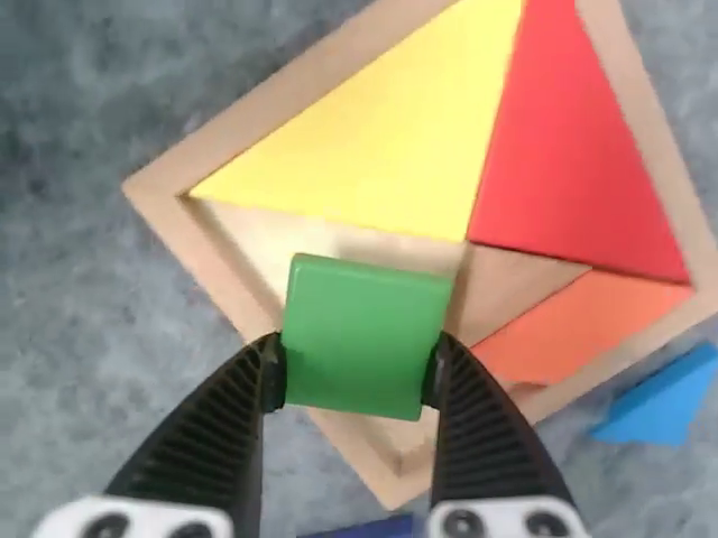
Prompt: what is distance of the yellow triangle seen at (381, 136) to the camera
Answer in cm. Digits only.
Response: 12.1

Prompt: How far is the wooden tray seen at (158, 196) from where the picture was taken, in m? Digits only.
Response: 0.119

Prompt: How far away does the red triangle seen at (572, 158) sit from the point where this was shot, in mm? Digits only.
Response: 127

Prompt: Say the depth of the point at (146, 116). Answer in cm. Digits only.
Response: 12.2

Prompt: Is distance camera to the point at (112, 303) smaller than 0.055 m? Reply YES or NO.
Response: NO

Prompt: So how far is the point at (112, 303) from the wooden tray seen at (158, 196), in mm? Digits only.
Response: 36

